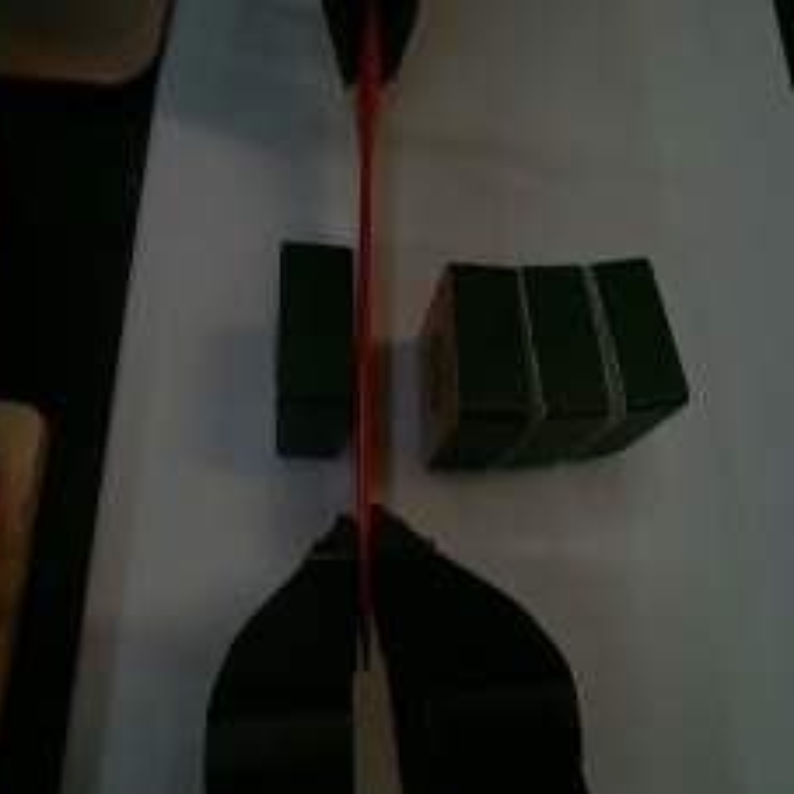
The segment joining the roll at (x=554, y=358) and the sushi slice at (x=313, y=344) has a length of 5.9 centimetres.
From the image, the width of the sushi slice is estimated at 1.8 centimetres.
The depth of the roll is 13.2 centimetres.
